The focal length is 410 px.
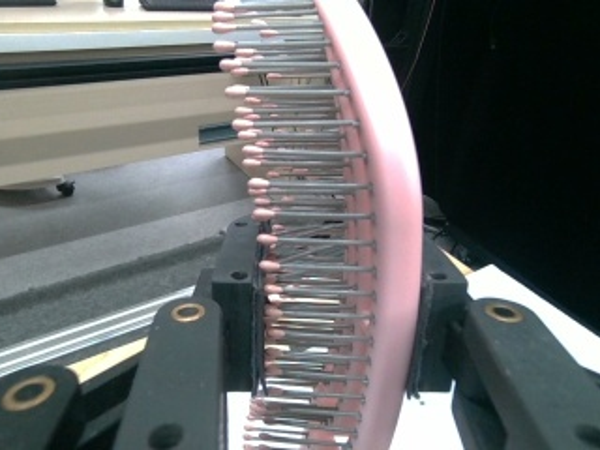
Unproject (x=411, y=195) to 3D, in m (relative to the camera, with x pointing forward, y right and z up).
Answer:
(0.075, 0.020, 0.005)

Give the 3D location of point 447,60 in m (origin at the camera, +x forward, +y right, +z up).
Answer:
(1.305, 0.462, 0.517)

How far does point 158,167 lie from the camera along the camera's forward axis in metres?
1.898

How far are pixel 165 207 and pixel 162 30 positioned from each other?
0.744 m

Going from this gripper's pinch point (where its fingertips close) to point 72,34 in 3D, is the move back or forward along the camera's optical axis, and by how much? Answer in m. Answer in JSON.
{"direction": "forward", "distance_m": 0.843}

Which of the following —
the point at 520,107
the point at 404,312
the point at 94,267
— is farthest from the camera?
the point at 94,267

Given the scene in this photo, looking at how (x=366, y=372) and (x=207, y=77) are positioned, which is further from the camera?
(x=207, y=77)

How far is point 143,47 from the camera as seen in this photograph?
1068mm

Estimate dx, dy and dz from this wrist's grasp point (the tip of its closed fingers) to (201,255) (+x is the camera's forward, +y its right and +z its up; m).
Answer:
(1.298, -0.350, -0.101)

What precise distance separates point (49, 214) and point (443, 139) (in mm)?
1498

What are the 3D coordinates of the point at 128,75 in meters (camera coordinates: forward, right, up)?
(0.814, -0.352, 0.306)

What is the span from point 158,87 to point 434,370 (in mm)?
1268

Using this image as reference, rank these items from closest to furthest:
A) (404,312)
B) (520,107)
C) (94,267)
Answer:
(404,312) < (520,107) < (94,267)

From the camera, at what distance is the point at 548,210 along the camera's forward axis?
47.38 inches

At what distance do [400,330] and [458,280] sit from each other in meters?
0.015

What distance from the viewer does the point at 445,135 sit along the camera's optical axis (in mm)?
1460

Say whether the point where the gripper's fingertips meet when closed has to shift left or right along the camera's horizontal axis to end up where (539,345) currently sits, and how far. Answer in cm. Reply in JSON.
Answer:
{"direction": "right", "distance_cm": 3.5}

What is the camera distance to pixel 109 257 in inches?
53.36

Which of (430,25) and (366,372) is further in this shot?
(430,25)

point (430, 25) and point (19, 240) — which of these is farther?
point (19, 240)

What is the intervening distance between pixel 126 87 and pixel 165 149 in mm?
236

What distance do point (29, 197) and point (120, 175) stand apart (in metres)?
0.379

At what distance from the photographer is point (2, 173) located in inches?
42.32

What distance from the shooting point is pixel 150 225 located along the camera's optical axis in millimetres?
1520

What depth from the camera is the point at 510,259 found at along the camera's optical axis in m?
1.367

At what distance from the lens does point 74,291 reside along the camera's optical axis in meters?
1.217

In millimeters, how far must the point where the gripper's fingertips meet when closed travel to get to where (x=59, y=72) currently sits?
835
